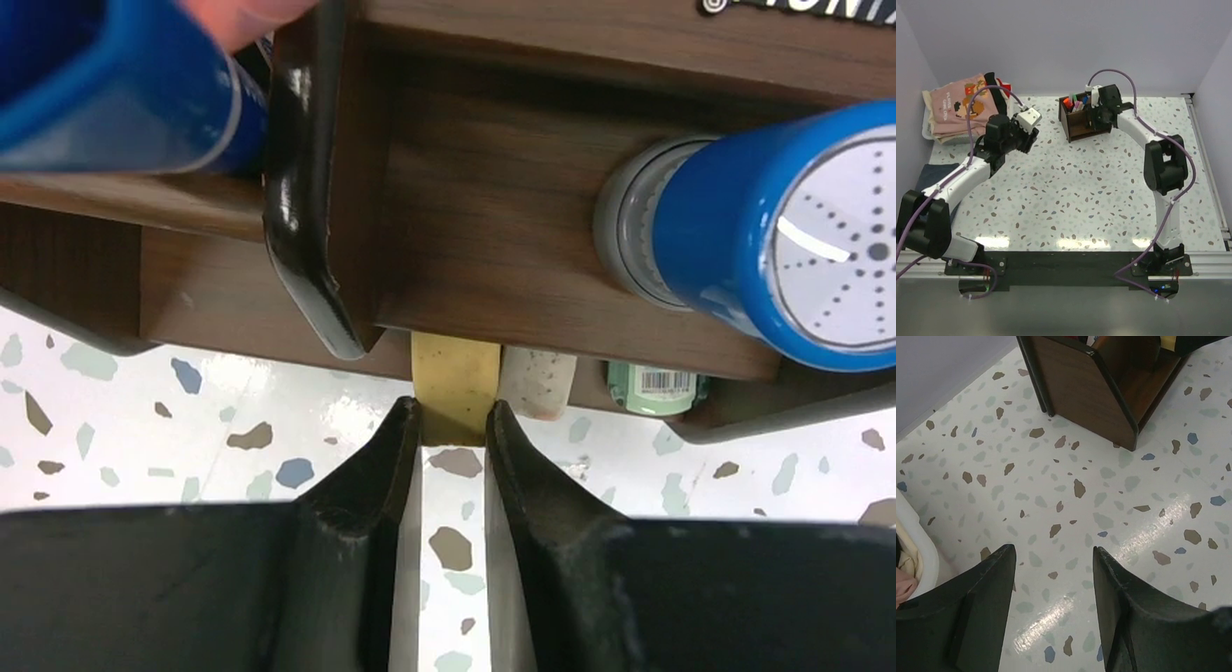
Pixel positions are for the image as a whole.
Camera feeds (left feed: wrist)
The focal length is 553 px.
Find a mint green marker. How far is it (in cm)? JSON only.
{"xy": [654, 379], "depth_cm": 15.0}
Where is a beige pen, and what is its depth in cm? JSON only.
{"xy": [455, 367], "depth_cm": 13.5}
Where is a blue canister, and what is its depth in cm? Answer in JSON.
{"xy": [798, 231], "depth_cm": 5.5}
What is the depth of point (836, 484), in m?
0.218
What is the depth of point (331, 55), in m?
0.069
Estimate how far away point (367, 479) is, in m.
0.090
